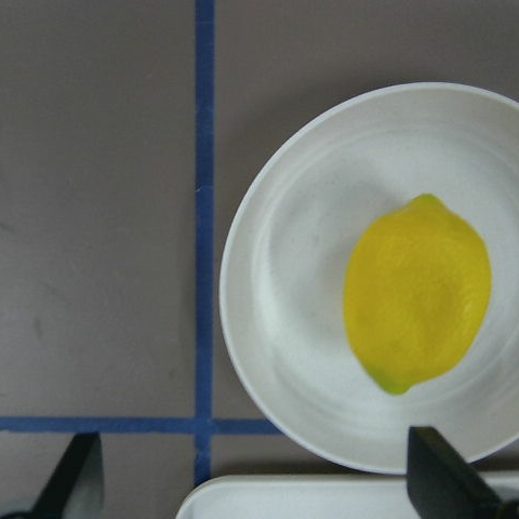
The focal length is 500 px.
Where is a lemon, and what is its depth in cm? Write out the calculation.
Pixel: (417, 287)
Edge pixels: (376, 221), (456, 364)
Span in the image = √((456 − 376)² + (364 − 221)²) = 164 px
Real span ≈ 7.2 cm
Distance from the camera = focal length × real span ÷ span in the image = 500 × 7.2 ÷ 164 = 22.0 cm
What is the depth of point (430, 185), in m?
0.26
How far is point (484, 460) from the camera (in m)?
0.29
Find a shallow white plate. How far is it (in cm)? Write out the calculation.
Pixel: (457, 143)
Edge pixels: (388, 88), (388, 471)
Span in the image = 471 − 88 = 383 px
Real span ≈ 19.6 cm
Distance from the camera = focal length × real span ÷ span in the image = 500 × 19.6 ÷ 383 = 25.6 cm
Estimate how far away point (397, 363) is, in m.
0.22
